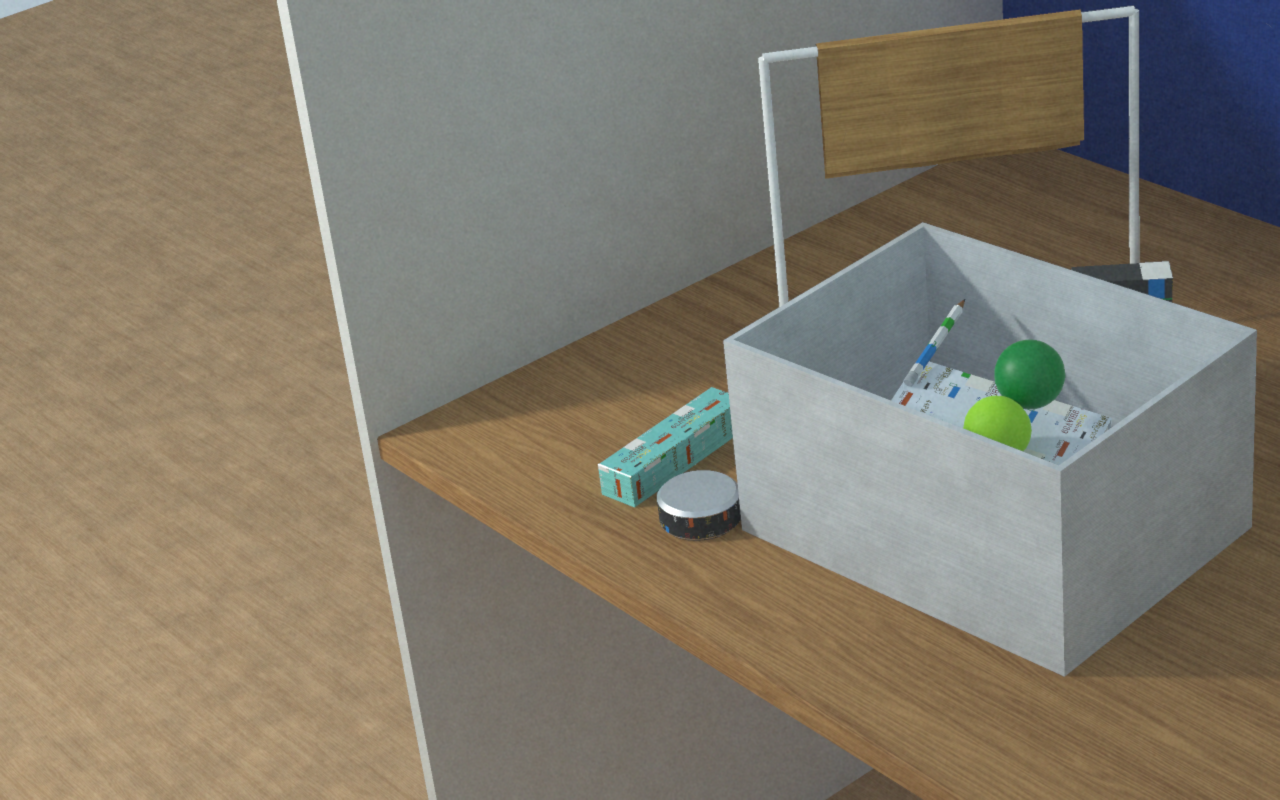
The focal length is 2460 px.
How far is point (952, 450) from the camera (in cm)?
219.6
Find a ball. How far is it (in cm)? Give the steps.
Position in the image: (1030, 373)
Edge pixels: (1000, 355), (1060, 391)
Apparent size = √((1060 - 1000)² + (391 - 355)²) = 70 px
Real size ≈ 6.5 cm
Distance from the camera = focal length · real size / apparent size = 2460 · 6.5 / 70 = 228.4 cm
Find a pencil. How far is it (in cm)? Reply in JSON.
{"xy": [934, 344], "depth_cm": 243.5}
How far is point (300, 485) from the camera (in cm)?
434.1
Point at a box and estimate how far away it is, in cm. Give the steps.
Position in the image: (667, 449)
Edge pixels: (653, 427), (684, 471)
Apparent size = √((684 - 653)² + (471 - 427)²) = 54 px
Real size ≈ 5.7 cm
Distance from the camera = focal length · real size / apparent size = 2460 · 5.7 / 54 = 259.7 cm
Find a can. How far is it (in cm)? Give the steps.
Position in the image: (699, 505)
Edge pixels: (658, 510), (738, 501)
Apparent size = √((738 - 658)² + (510 - 501)²) = 81 px
Real size ≈ 8.1 cm
Distance from the camera = focal length · real size / apparent size = 2460 · 8.1 / 81 = 246.0 cm
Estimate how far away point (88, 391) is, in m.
4.721
